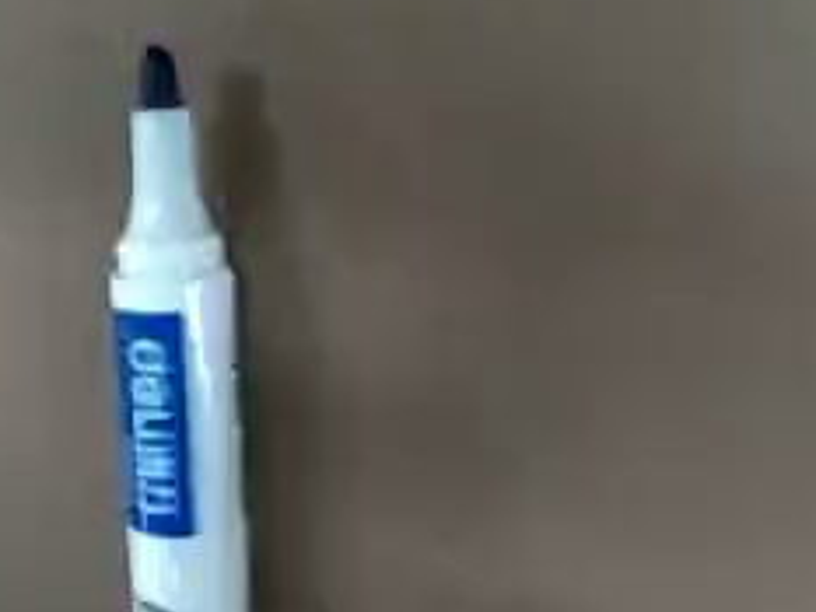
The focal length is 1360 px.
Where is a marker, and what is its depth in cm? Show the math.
Pixel: (183, 522)
Opposite edges: (131, 553), (247, 547)
Span in the image = √((247 - 131)² + (553 - 547)²) = 116 px
True span ≈ 1.4 cm
Depth = focal length × true span / span in the image = 1360 × 1.4 / 116 = 16.4 cm
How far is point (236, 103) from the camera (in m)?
0.164
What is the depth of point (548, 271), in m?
0.158
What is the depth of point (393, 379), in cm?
16.7
